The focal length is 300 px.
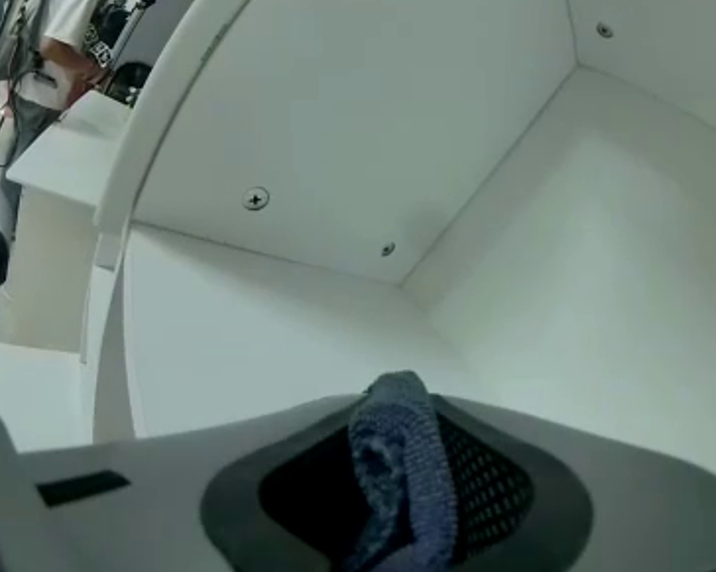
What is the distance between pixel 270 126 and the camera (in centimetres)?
13.6

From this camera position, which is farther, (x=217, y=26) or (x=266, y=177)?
(x=266, y=177)

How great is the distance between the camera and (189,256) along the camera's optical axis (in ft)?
0.493

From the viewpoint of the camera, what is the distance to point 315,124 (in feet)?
0.482

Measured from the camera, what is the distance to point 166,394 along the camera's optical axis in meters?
0.098

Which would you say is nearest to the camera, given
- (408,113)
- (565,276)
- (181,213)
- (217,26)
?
(217,26)

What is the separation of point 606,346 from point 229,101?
11.42 inches

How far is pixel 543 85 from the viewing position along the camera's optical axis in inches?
7.93

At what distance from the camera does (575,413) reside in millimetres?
190

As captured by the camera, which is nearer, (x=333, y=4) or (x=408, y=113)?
(x=333, y=4)

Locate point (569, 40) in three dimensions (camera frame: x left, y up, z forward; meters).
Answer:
(-0.184, 0.222, 0.171)

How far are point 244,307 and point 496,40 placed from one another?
0.775 feet

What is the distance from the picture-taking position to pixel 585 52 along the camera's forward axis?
0.574 ft

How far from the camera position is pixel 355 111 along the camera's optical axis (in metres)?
0.151

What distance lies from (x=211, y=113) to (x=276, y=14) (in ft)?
0.171

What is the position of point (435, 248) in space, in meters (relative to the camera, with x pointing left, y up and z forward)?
(-0.078, 0.037, 0.291)

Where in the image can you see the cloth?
(396, 453)

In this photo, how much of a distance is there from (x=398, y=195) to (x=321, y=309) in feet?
0.335
